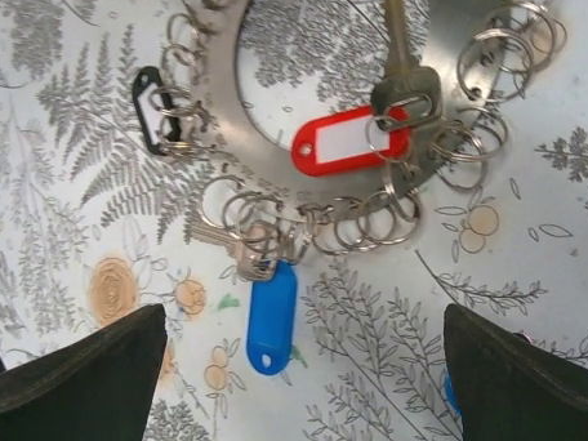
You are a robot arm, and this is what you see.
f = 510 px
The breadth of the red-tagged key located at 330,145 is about 2.3 cm.
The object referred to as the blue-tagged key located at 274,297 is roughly 4.6 cm long.
